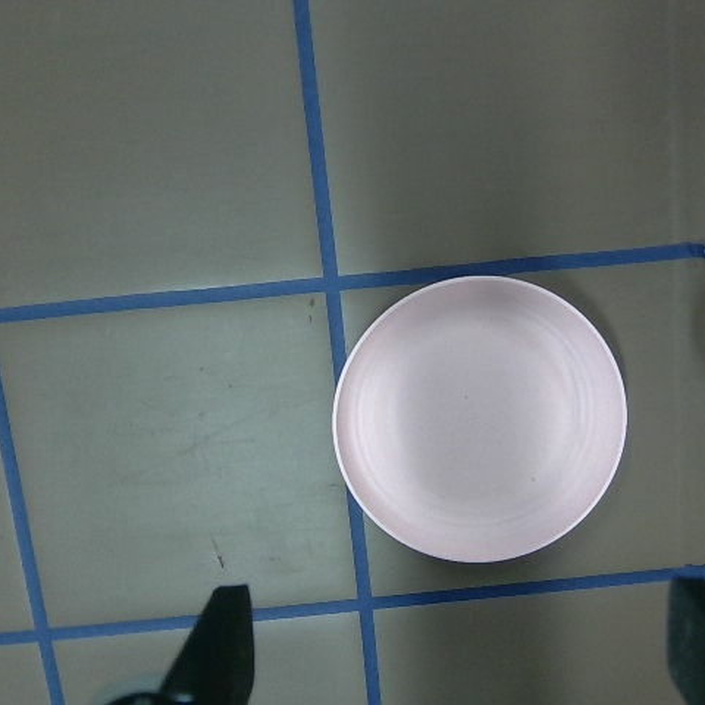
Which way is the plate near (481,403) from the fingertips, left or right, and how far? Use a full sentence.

In the left-right direction, the plate near (481,403) is displaced from the claw by 4.3 cm right.

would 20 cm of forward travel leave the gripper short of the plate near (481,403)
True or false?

True.

